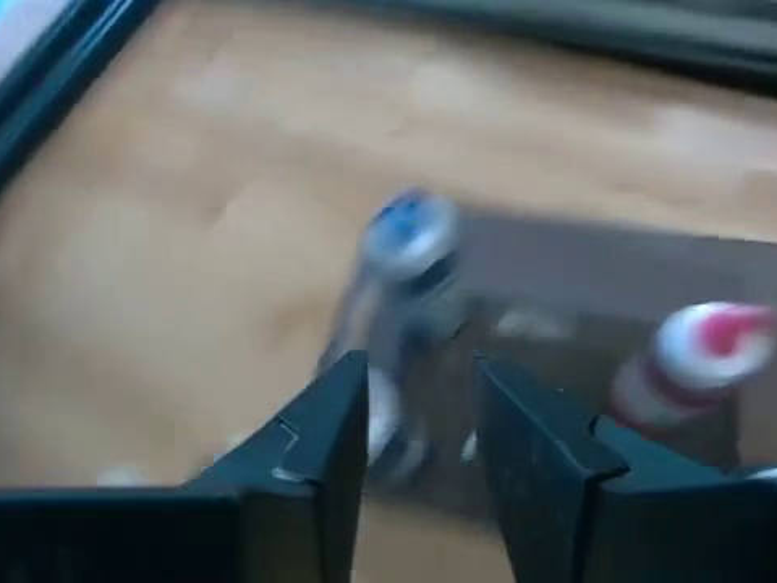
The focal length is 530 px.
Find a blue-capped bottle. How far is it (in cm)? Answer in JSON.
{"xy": [408, 243], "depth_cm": 22.6}
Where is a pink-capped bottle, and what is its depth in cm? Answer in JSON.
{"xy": [698, 357], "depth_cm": 18.2}
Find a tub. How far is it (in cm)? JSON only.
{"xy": [771, 292], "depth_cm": 22.4}
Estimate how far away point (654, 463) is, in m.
0.062
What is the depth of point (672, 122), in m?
0.333
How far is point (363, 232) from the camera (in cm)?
35.1
